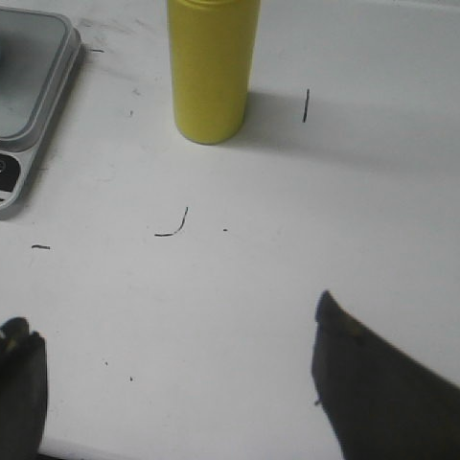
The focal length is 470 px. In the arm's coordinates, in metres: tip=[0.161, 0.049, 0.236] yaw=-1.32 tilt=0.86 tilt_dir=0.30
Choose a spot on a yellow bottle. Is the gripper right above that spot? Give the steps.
Yellow bottle: pixel (211, 31)
Going straight down, the gripper lands at: (202, 428)
Gap right in the picture ≈ 0.021 m
Gap up in the picture ≈ 0.219 m
Picture right, in the arm's axes = (cos(yaw), sin(yaw)) = (cos(-1.32), sin(-1.32)) = (0.248, -0.969)
Picture up, in the arm's axes = (-sin(yaw), cos(yaw)) = (0.969, 0.248)
Move = gap right × picture right + gap up × picture up = 0.021 × (0.248, -0.969) + 0.219 × (0.969, 0.248) = (0.217, 0.034) m
New position = tip + move = (0.161, 0.049) + (0.217, 0.034) = (0.378, 0.083) m
Length of the move = √(0.217² + 0.034²) = 0.220 m
Lined up (within 0.02 m)? 0.220 ≥ 0.02, so no
